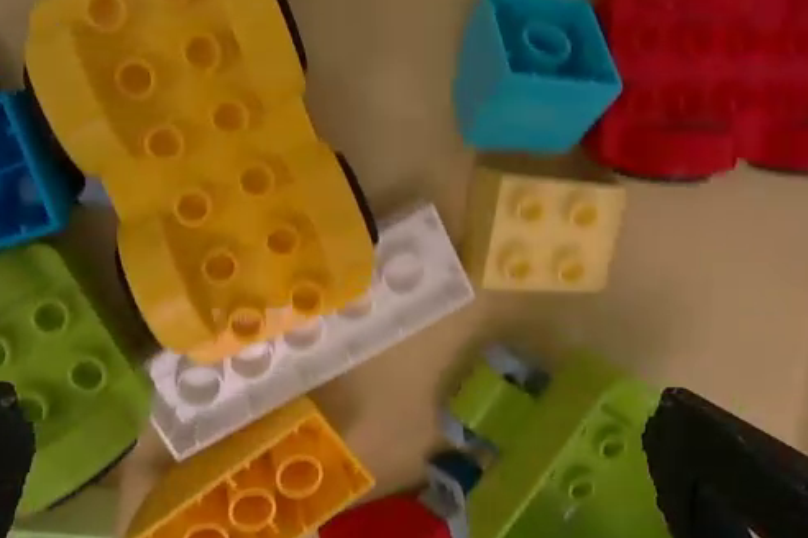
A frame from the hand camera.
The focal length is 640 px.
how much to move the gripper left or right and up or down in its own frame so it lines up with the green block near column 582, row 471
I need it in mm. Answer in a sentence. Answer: The sideways and vertical offset from the gripper's axis to the green block near column 582, row 471 is 78 millimeters to the right and 95 millimeters down.
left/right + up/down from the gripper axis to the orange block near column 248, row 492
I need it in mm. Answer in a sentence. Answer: The alignment correction needed for the orange block near column 248, row 492 in the end effector's frame is 24 millimeters to the left and 82 millimeters down.
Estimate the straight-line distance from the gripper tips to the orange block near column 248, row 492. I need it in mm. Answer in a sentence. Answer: The distance separating the orange block near column 248, row 492 from the fingertips is 100 millimeters.
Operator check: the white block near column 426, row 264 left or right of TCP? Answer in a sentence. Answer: The lateral correction needed for the white block near column 426, row 264 is to the right.
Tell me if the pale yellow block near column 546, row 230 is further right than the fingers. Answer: Yes
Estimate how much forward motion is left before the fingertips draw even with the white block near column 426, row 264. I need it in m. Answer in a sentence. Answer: Measured along the approach axis, the fingertips are short of the white block near column 426, row 264 by 0.084 meters.
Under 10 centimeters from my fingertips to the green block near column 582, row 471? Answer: No
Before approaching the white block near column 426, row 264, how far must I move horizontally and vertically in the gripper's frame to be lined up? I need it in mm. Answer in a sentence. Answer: In the gripper's own frame, pointing the fingers straight at the white block near column 426, row 264 calls for a shift of 26 millimeters to the right and 27 millimeters down.
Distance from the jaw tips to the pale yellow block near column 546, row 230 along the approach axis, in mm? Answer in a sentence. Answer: The along-axis distance from the fingertips to the pale yellow block near column 546, row 230 works out to 88 millimeters.
